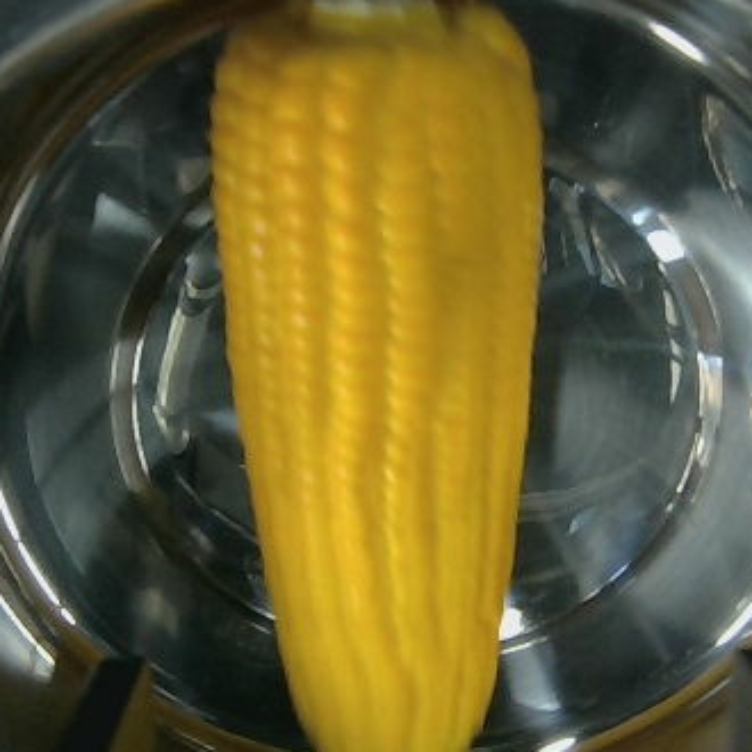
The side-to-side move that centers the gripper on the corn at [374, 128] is 0.009 m left.
